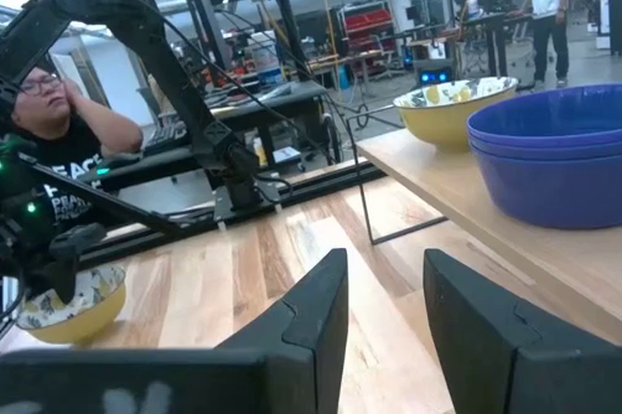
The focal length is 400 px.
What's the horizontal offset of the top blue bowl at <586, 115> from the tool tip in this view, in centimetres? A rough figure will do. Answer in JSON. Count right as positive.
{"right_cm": 16}
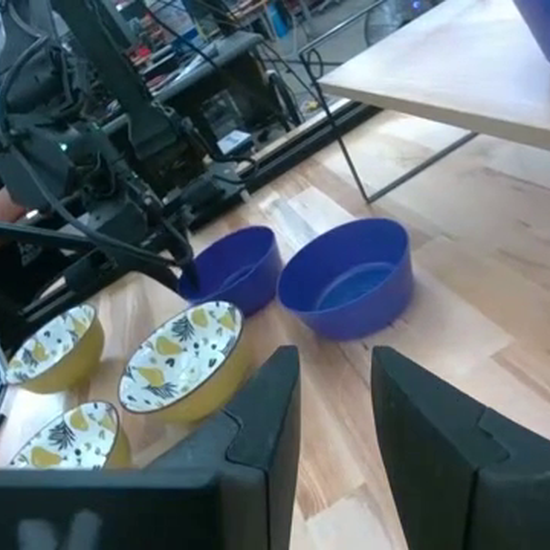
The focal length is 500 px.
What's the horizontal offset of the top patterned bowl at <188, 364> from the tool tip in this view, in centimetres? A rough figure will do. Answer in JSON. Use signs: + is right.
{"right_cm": -10}
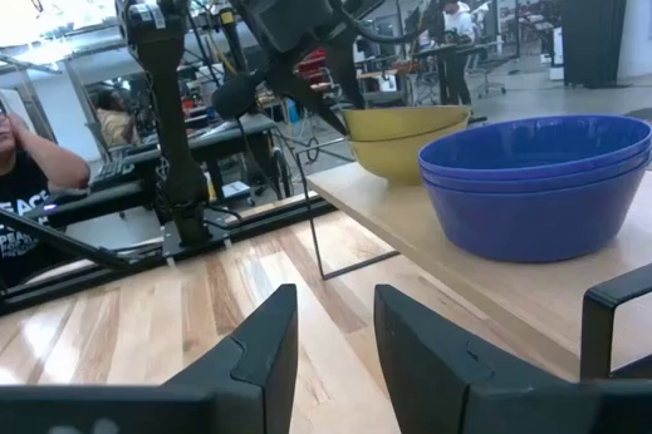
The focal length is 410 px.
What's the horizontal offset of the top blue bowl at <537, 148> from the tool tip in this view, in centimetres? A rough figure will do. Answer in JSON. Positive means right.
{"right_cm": 15}
